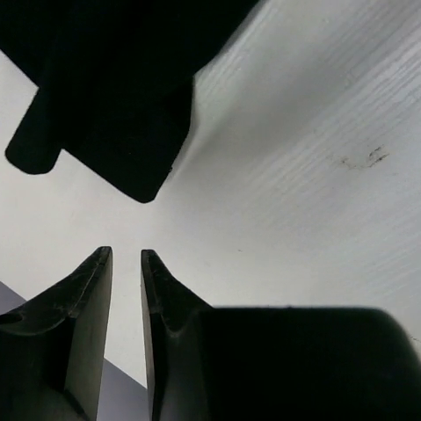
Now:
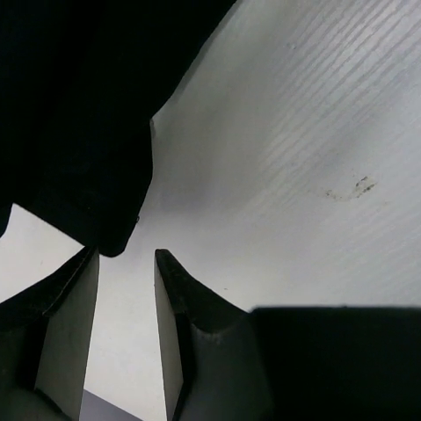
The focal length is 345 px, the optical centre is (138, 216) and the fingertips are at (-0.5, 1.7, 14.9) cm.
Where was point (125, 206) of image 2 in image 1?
[161, 155]
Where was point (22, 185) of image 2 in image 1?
[77, 125]
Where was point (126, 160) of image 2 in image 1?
[169, 112]
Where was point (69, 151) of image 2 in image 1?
[123, 98]
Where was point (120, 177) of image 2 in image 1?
[163, 127]
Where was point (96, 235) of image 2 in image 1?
[131, 180]
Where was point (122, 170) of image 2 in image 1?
[165, 120]
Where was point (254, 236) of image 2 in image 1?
[271, 199]
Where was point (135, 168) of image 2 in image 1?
[175, 121]
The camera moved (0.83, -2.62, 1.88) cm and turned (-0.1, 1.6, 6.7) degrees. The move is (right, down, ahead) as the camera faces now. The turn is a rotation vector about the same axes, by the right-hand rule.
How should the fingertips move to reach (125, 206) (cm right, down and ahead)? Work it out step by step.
In image 1: (161, 155)
Lens distortion: small
Corrected for the turn = (161, 155) rotated by (0.1, -1.6, -6.7) degrees = (144, 153)
Parallax in y = 153 − 206 = -53 px
Pixels from centre = 153 − 216 = -63 px
Depth = (focal length × move down − pixels from centre × move ahead) ÷ parallax = (345 × (-2.62) − (-63) × 1.88) ÷ (-53) = (-903.9 − (-118.44)) ÷ (-53) = -785.46 ÷ (-53) = 14.8 cm
Right of the camera = (x − centre x) × depth ÷ focal length = (125 − 138) × 14.8 ÷ 345 = -0.6 cm
Down from the camera = (y − centre y) × depth ÷ focal length = (206 − 216) × 14.8 ÷ 345 = -0.4 cm
From the fingertips = (right, down, depth) − fingertips = (-0.6, -0.4, 14.8) − (-0.5, 1.7, 14.9) = (-0.1, -2.1, -0.1) cm
Would closing now pinch that exact spot? no
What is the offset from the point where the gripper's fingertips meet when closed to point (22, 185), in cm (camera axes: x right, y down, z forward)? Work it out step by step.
In image 1: (77, 125)
Lens distortion: small
Corrected for the turn = (77, 125) rotated by (0.1, -1.6, -6.7) degrees = (57, 132)
Parallax in y = 132 − 185 = -53 px
Pixels from centre = 132 − 216 = -84 px
Depth = (focal length × move down − pixels from centre × move ahead) ÷ parallax = (345 × (-2.62) − (-84) × 1.88) ÷ (-53) = (-903.9 − (-157.92)) ÷ (-53) = -745.98 ÷ (-53) = 14.1 cm
Right of the camera = (x − centre x) × depth ÷ focal length = (22 − 138) × 14.1 ÷ 345 = -4.7 cm
Down from the camera = (y − centre y) × depth ÷ focal length = (185 − 216) × 14.1 ÷ 345 = -1.3 cm
From the fingertips = (right, down, depth) − fingertips = (-4.7, -1.3, 14.1) − (-0.5, 1.7, 14.9) = (-4.2, -3.0, -0.8) cm
Would closing now pinch that exact spot? no
